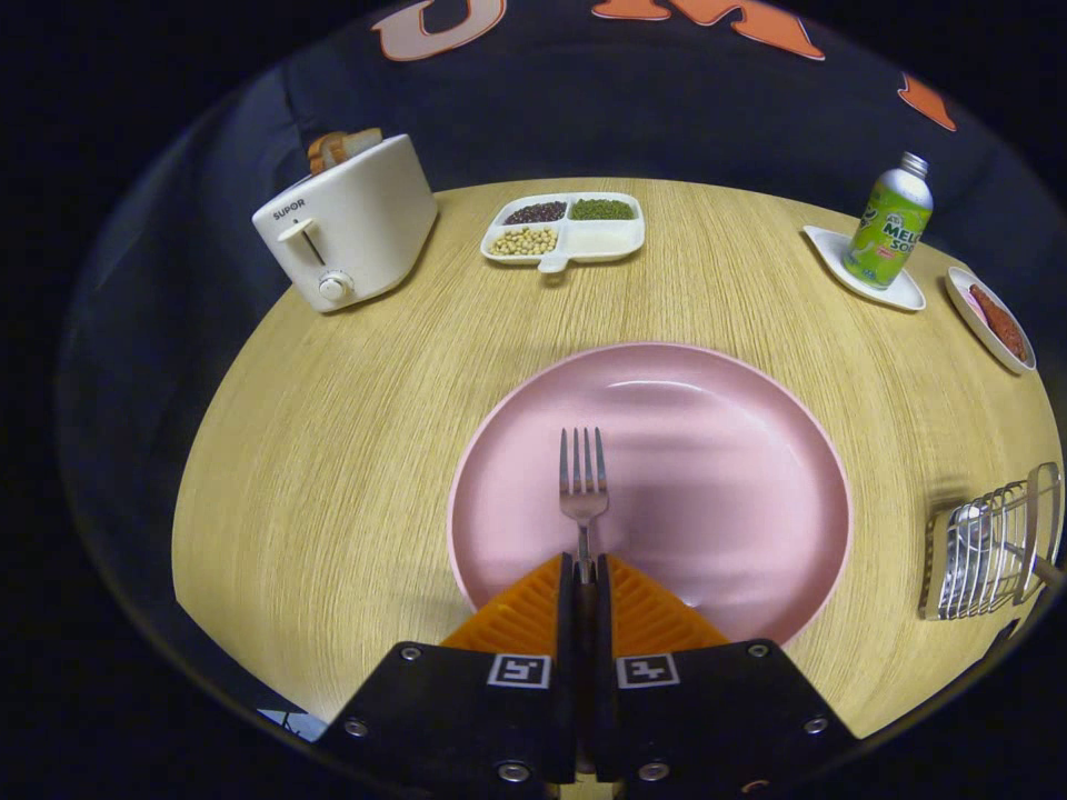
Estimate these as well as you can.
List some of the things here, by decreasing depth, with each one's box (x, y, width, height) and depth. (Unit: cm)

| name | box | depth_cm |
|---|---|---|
| white divided tray | [480, 191, 166, 82] | 28.8 |
| white toaster | [252, 134, 185, 178] | 21.4 |
| pink round plate | [448, 343, 404, 300] | 17.7 |

